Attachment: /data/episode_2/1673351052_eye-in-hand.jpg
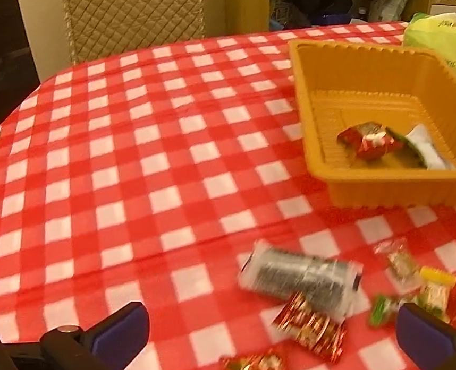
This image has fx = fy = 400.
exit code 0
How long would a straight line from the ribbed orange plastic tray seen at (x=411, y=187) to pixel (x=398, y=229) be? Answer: That's roughly 1.6 in.
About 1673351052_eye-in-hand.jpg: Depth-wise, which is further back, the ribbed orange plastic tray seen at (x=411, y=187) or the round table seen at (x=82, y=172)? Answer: The round table is farther.
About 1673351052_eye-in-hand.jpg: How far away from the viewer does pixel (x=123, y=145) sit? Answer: The camera is 17.7 in from pixel (x=123, y=145).
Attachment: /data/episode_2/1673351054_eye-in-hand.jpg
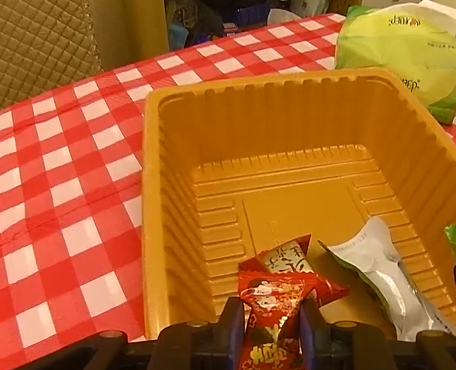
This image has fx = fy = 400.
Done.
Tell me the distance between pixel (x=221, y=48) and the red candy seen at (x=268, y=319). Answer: About 16.9 in, straight-line.
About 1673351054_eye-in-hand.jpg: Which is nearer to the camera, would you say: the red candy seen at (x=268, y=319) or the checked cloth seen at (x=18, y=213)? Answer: The nearer one is the red candy.
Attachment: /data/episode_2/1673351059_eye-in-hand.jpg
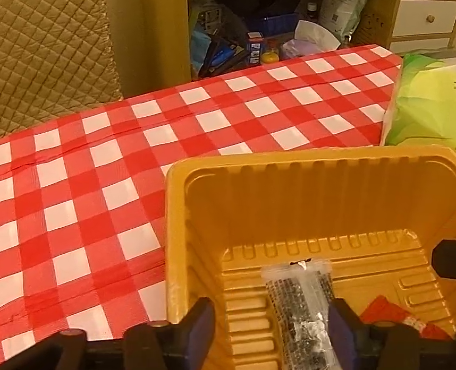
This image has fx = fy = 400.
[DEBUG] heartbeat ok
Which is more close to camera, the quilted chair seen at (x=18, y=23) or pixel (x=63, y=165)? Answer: Pixel (x=63, y=165) is nearer.
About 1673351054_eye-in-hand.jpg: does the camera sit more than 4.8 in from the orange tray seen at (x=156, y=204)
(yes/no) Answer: Yes
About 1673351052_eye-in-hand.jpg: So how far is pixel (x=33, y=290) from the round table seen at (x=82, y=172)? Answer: Estimated: 6.1 in.
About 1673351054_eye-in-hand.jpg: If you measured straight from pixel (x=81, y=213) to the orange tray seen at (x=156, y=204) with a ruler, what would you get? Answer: My estimate is 4.6 in.
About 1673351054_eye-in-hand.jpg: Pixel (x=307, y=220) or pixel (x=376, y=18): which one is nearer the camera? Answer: That's pixel (x=307, y=220).
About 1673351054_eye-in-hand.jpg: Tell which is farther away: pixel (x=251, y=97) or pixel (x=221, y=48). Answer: It would be pixel (x=221, y=48).
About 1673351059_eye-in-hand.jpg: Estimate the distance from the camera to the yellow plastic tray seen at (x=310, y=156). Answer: It's 10.3 in away.
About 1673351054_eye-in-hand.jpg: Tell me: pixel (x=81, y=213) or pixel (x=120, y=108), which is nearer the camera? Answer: I'd say pixel (x=81, y=213).
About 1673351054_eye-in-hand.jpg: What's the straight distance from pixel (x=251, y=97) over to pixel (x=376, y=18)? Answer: I get 6.6 in.
